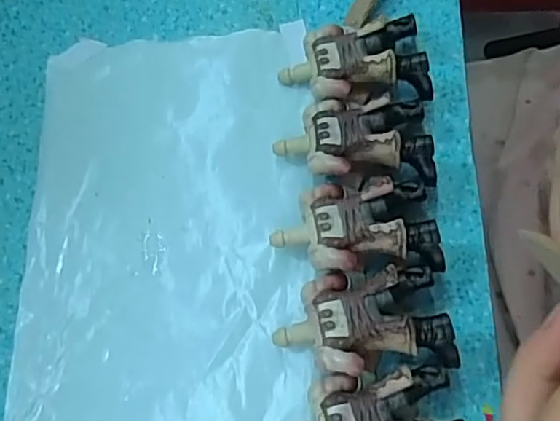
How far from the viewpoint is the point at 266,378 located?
0.218m

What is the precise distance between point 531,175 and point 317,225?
0.207m

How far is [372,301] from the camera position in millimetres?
207

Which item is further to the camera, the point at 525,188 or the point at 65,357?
the point at 525,188

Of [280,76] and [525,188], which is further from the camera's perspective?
[525,188]

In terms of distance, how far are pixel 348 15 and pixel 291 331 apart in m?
0.138

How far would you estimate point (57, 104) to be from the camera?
0.249 meters

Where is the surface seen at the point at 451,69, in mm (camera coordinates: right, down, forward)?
(75, -61, 252)

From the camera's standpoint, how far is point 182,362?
0.719 feet

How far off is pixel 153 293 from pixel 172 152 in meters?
0.058

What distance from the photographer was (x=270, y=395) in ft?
0.709

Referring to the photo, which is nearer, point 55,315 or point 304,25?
point 55,315

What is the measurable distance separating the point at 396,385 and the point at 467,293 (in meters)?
0.050

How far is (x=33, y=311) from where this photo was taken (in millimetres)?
228

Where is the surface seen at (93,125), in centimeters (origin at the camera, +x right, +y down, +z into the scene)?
(-7.9, -3.6, 24.6)

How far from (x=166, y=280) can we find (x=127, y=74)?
0.304 ft

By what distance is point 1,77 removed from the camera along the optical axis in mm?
256

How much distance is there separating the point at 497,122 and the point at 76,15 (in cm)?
28.2

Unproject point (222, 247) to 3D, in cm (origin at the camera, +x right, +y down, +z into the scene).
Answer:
(-2.3, 1.4, 23.2)

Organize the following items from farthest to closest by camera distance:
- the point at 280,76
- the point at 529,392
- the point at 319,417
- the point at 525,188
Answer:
the point at 525,188
the point at 280,76
the point at 319,417
the point at 529,392

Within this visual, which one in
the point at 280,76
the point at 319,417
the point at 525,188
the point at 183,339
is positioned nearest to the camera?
the point at 319,417

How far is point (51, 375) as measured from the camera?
22.0 cm

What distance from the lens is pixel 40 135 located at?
24.8cm
